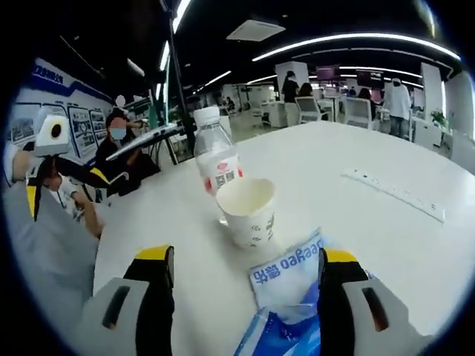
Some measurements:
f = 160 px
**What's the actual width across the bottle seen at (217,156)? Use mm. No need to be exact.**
Approx. 52 millimetres.

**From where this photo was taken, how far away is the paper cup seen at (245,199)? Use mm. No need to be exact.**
Approx. 173 millimetres.

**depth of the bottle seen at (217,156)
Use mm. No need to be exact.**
Approx. 187 millimetres.

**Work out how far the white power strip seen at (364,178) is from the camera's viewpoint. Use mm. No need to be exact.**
Approx. 278 millimetres.

